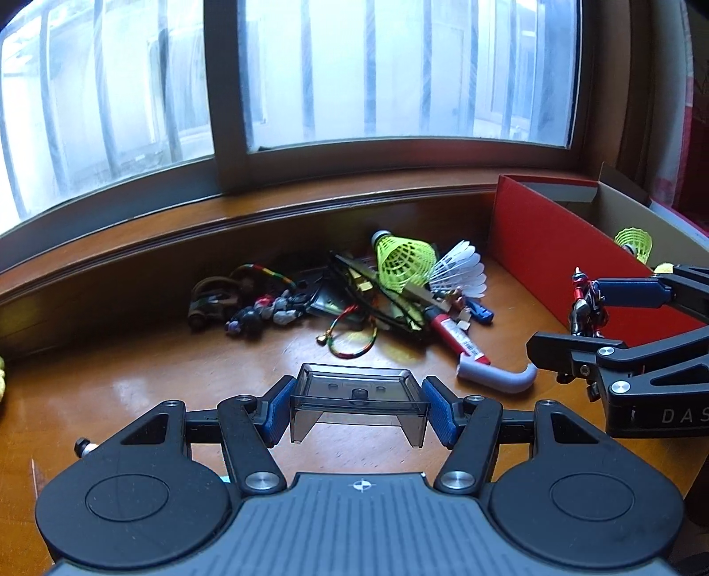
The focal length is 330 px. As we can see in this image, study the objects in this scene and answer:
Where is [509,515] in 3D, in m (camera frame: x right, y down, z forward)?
(0.026, 0.037, 0.046)

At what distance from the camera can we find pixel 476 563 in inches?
1.42

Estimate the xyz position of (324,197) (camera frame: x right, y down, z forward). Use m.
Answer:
(-0.044, -0.119, 0.362)

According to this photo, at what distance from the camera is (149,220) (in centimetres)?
34.3

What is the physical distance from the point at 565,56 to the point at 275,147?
0.633 m

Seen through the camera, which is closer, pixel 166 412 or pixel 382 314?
pixel 166 412

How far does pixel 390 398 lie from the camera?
0.135 m

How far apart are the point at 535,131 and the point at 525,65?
17.9 cm

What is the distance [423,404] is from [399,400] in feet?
0.041

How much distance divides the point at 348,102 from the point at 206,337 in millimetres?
458

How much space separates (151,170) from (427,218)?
38.8 cm

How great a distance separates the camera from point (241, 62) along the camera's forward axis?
1.001 ft

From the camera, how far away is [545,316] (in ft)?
1.124

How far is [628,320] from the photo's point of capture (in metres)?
0.235

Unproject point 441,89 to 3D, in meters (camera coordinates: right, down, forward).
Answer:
(0.157, -0.425, 0.549)

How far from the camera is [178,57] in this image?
35.0 cm

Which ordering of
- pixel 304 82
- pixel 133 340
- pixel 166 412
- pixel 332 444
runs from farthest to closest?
pixel 304 82
pixel 133 340
pixel 332 444
pixel 166 412

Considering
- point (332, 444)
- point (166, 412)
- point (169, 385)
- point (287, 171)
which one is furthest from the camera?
point (287, 171)

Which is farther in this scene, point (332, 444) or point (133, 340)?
point (133, 340)

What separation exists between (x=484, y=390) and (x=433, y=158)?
1.205 ft

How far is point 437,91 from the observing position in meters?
0.548

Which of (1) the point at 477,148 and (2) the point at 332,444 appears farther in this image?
(1) the point at 477,148

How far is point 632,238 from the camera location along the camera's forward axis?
33.0 cm
